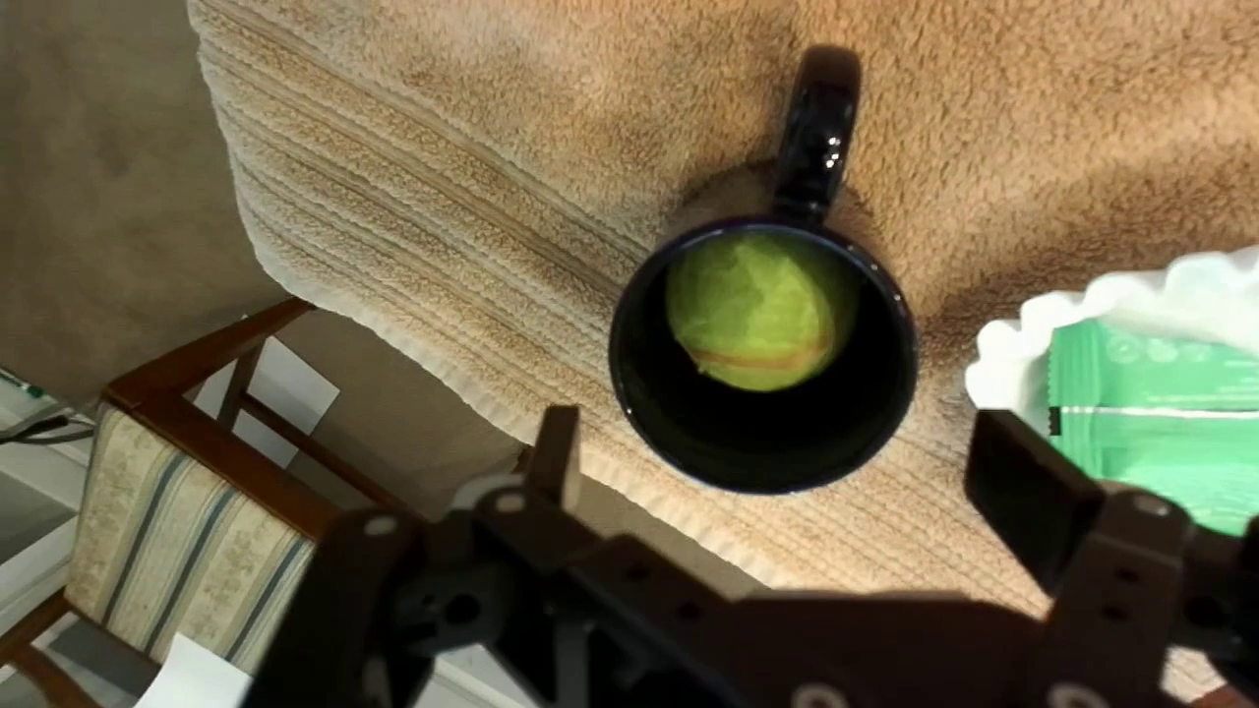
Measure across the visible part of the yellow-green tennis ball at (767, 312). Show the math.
Actual size ≈ 5.5 cm
Edges: (665, 312), (856, 312)
Size in the image = 856 − 665 = 191 px
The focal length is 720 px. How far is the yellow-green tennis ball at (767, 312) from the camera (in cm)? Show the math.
Distance = focal length × actual size / size in the image = 720 × 5.5 / 191 = 20.7 cm
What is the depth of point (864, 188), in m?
0.26
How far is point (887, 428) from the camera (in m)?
0.20
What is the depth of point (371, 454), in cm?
142.5
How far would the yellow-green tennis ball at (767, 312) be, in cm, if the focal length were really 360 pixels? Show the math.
Distance = focal length × actual size / size in the image = 360 × 5.5 / 191 = 10.4 cm
